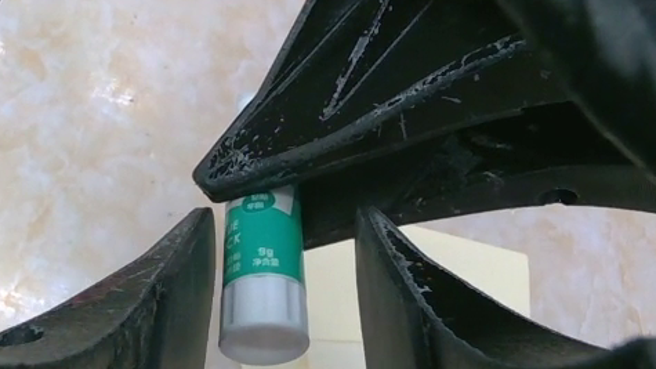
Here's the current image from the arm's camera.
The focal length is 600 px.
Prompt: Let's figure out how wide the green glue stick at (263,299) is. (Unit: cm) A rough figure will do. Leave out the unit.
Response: 2

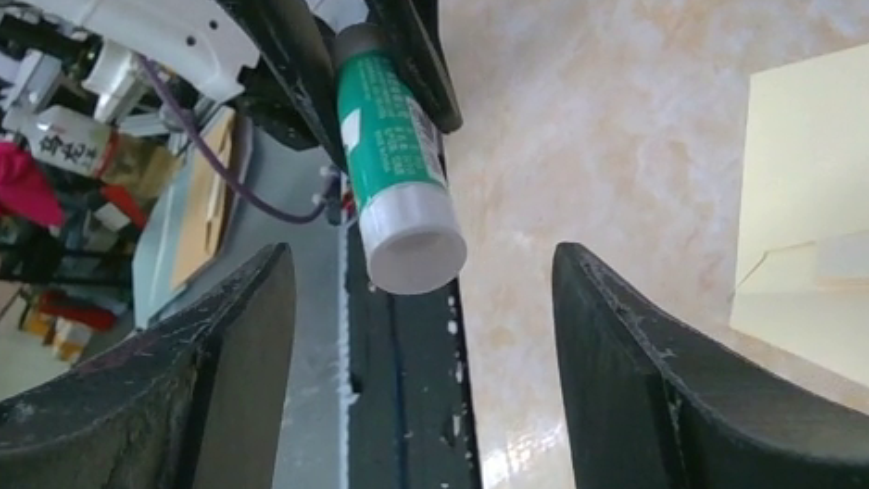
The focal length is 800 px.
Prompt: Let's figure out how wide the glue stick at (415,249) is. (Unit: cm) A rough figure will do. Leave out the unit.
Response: 2

